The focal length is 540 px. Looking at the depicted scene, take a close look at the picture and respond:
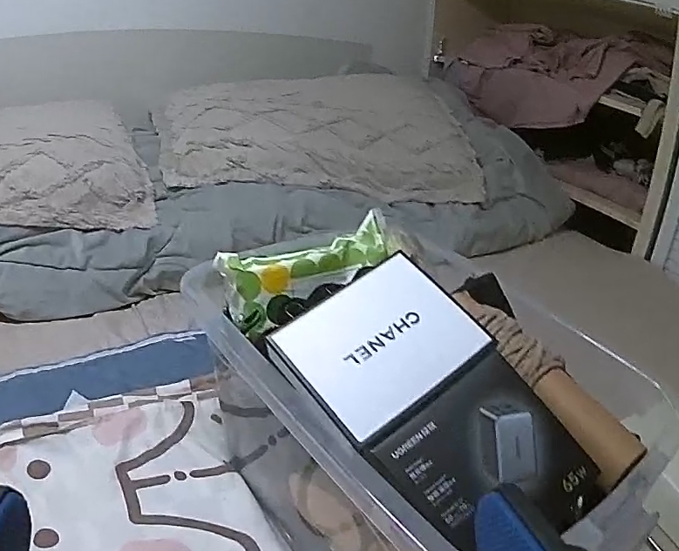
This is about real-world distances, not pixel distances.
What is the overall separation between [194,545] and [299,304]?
0.729 ft

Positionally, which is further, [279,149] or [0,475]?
[279,149]

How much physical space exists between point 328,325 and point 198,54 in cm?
105.3

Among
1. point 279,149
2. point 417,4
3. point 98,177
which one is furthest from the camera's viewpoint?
point 417,4

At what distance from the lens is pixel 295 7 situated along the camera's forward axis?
126.3 cm

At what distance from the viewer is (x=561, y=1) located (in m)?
1.25

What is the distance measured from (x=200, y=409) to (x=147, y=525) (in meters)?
0.16

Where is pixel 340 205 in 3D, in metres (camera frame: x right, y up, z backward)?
(0.003, 0.128, -0.979)

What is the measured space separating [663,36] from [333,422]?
1436 millimetres

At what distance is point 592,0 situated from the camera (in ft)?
3.65

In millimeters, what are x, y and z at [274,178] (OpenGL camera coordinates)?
(-111, 174, -933)

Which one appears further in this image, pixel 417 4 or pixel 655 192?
pixel 417 4

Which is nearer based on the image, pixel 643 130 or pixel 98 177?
pixel 98 177

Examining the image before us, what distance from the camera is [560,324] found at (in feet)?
1.36

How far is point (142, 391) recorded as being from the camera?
543 mm

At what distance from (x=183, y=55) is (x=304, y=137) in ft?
1.37

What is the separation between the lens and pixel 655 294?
0.98m

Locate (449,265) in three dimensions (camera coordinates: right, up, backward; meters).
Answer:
(0.101, 0.010, -0.484)

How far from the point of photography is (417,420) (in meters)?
0.28

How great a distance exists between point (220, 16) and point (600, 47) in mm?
949

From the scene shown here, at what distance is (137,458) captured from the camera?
0.47 metres

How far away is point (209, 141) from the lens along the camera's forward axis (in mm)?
908

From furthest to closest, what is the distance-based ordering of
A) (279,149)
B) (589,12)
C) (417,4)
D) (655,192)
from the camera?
(417,4) > (589,12) > (655,192) > (279,149)
